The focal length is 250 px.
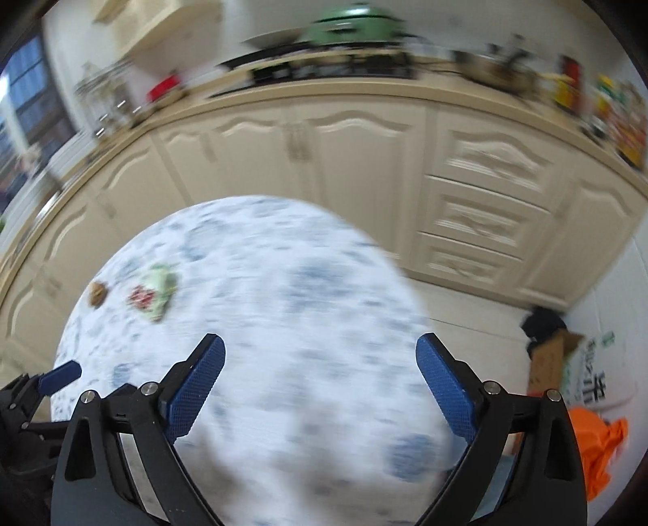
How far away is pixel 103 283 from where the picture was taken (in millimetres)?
288

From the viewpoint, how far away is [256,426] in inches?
6.57

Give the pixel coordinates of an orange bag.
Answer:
(600, 449)

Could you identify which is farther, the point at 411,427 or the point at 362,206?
the point at 362,206

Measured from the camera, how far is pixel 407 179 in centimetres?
66.0

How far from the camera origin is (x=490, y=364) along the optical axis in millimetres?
741

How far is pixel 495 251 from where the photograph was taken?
0.69 meters

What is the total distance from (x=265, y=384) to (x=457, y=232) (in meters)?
0.75

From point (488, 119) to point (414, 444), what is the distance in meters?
0.64

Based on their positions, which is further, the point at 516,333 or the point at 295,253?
the point at 516,333

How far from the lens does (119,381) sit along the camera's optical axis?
0.20 meters

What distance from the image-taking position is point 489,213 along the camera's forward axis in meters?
0.60

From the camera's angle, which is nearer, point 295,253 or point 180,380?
point 180,380

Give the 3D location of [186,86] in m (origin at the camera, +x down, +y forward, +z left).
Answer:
(-1.243, 1.217, 0.913)

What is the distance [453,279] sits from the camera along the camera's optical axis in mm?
892

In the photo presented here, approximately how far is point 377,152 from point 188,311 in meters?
0.62

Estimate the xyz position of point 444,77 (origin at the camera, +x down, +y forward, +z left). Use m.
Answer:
(-0.549, 0.503, -0.369)

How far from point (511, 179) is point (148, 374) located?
0.83 m
